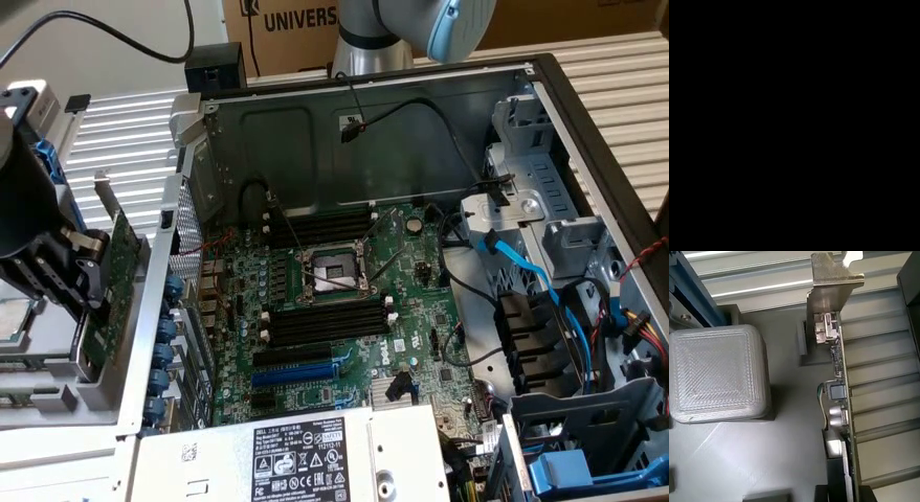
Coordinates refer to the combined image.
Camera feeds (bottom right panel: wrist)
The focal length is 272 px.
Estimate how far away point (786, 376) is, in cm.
22.0
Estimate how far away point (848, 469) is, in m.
0.130
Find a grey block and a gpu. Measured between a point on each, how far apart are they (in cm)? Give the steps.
Grey block: at (716, 371), depth ≈ 7.8 cm
Gpu: at (840, 402), depth ≈ 13.7 cm
Gap across the image ≈ 4.1 cm
Depth gap = 13.7 - 7.8 = 5.9 cm
Total distance = sqrt(gap across the image^2 + depth gap^2) = sqrt(4.1^2 + 5.9^2) = 7.2 cm
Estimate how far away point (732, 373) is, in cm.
7.8
